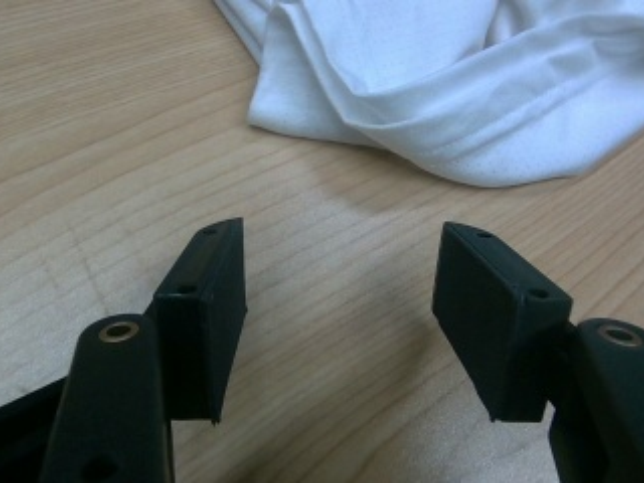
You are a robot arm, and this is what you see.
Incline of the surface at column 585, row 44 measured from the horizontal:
41 deg
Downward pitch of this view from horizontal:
60 deg
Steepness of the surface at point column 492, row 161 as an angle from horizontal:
13 deg
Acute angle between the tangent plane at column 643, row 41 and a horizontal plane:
60 deg
